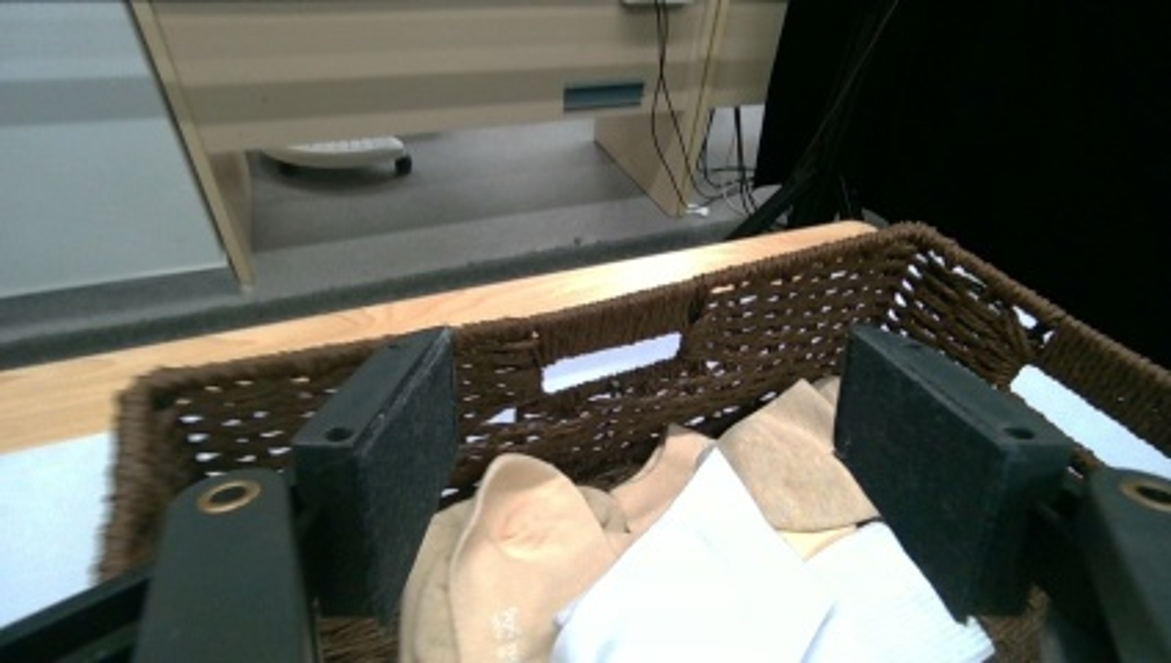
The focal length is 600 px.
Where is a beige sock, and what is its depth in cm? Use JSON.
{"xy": [777, 446], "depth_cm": 32.7}
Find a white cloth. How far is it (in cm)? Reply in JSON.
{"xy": [708, 595], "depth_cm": 25.3}
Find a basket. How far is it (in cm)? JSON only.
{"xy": [763, 316], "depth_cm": 32.1}
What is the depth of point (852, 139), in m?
1.406
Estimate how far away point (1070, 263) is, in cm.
115.8
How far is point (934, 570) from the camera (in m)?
0.077
